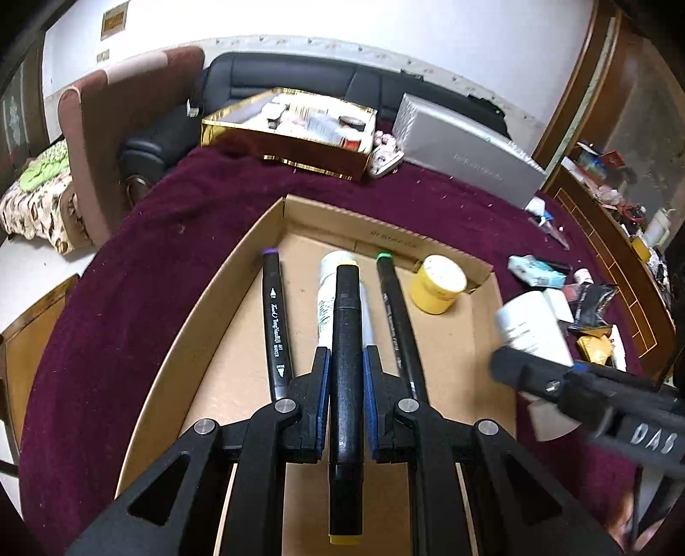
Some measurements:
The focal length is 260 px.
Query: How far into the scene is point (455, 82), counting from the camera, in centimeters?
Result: 117 cm
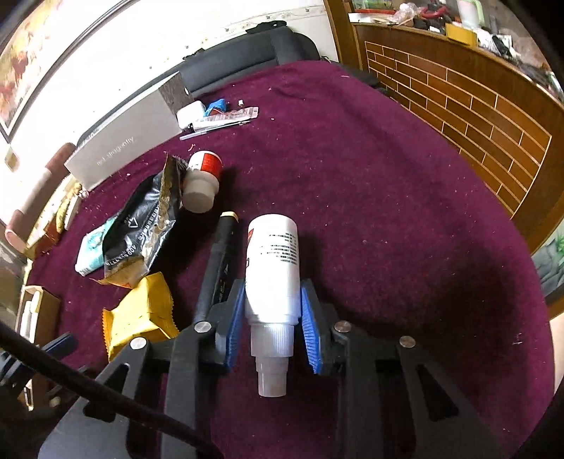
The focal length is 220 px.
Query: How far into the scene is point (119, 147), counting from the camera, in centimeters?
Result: 32 cm
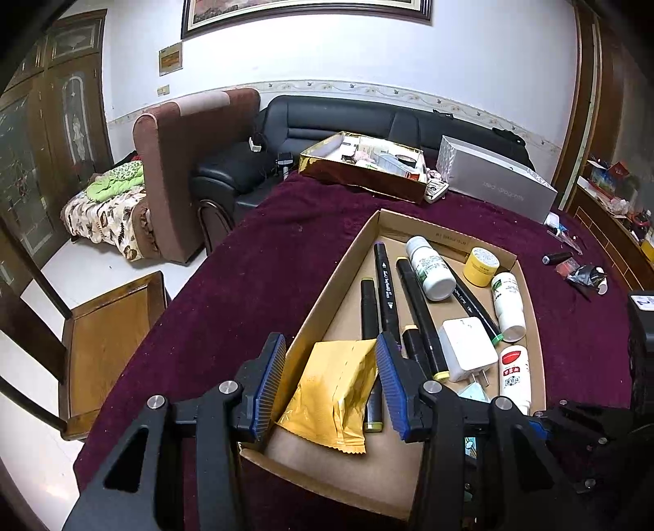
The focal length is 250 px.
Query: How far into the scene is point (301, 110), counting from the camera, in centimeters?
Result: 128 cm
